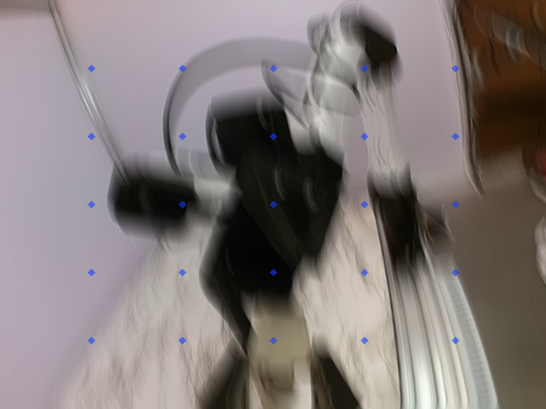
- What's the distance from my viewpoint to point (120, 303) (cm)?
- 71.8 centimetres.
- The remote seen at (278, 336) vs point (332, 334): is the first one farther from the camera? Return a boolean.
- False
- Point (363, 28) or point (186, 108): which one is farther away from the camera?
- Point (186, 108).
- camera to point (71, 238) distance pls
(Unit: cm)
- 64.2 centimetres.
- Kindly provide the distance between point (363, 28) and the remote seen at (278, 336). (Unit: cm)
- 37.7 centimetres.
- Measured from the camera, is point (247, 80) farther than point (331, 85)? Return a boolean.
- True
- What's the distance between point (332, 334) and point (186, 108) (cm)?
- 66.3 centimetres.
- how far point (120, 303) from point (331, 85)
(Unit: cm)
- 77.6 centimetres.
